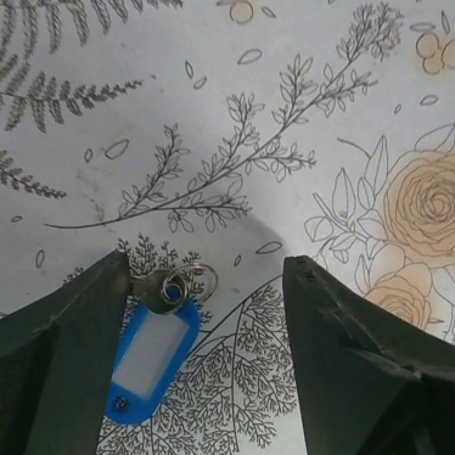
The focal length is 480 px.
Question: Distance of the blue tag from the gripper fingertips? In inches, please. Number only.
Answer: 1.3

